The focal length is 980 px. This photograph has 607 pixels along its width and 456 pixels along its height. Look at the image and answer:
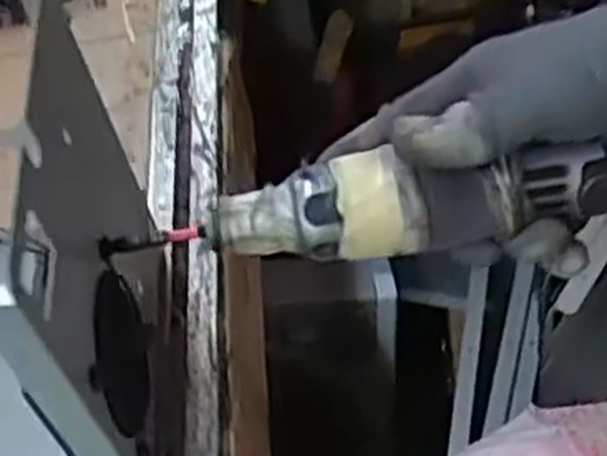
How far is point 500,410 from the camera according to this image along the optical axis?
79.7 centimetres

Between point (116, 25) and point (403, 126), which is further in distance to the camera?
point (116, 25)

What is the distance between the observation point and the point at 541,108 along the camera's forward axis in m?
0.367

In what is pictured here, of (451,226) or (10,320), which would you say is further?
(451,226)

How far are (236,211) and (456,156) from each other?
3.47 inches

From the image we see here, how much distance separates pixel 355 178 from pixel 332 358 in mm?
463

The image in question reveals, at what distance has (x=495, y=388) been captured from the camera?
79.2 centimetres

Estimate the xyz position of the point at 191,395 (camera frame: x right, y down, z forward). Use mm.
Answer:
(-52, 78, 456)

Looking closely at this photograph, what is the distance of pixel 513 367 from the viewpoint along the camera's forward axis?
0.787 metres

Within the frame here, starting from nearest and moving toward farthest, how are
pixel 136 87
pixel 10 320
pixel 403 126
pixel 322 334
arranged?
pixel 10 320 → pixel 403 126 → pixel 136 87 → pixel 322 334

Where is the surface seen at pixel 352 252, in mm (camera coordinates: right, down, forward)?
(19, 10, 388)

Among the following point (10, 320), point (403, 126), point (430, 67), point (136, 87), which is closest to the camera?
point (10, 320)

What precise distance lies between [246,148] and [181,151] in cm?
6.9

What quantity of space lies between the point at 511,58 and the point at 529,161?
40 mm

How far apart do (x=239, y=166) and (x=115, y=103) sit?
81 mm

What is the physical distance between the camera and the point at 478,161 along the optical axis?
371 millimetres

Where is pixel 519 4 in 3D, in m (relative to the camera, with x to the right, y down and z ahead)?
(0.226, -0.234, 1.026)

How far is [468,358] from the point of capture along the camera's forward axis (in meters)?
0.786

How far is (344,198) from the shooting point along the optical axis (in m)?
0.377

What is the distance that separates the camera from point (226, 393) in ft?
1.495

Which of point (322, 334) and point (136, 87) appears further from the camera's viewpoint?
point (322, 334)

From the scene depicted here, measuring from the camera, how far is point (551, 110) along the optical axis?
368mm

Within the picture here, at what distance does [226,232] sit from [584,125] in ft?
0.473
